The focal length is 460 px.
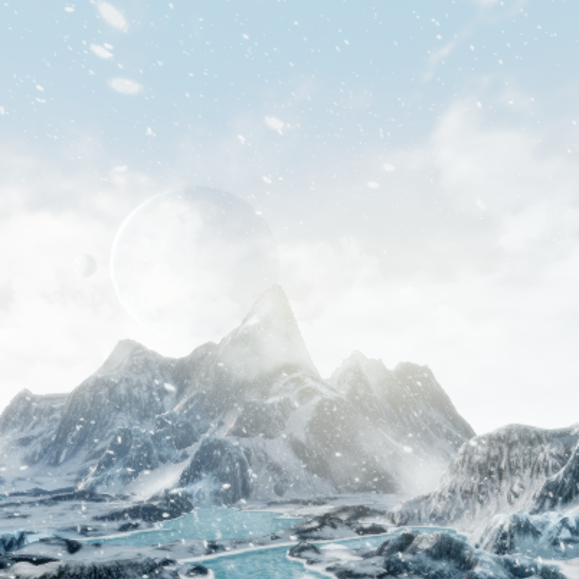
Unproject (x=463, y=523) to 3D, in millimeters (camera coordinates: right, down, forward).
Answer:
(8680, 12239, 25079)

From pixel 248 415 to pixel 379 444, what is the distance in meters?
14.7

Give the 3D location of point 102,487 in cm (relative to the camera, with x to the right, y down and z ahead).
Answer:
(-1977, 2101, 4577)

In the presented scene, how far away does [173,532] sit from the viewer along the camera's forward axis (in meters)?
24.2

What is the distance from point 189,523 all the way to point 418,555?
19099mm

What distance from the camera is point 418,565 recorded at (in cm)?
1408

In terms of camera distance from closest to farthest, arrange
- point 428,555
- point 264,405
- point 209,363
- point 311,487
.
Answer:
point 428,555
point 311,487
point 264,405
point 209,363

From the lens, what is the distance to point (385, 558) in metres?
14.8

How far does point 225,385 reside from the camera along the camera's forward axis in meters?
67.9

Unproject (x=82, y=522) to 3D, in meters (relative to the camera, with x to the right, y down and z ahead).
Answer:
(-12.62, 14.22, 26.23)

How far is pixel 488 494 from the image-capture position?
26.3m

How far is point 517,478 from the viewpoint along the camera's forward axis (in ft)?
85.3

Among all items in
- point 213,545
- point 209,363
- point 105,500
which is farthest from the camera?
point 209,363

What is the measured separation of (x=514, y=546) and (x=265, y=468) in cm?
3088

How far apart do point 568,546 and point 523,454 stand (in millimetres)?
9783

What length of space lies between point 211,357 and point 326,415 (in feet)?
99.2

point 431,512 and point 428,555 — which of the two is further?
point 431,512

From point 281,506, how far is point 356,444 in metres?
16.0

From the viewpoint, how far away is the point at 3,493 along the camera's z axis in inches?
2252

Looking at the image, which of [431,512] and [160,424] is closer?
[431,512]

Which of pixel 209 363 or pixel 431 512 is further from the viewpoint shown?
pixel 209 363

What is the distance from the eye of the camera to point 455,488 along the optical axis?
27614 millimetres

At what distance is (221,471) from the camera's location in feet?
138
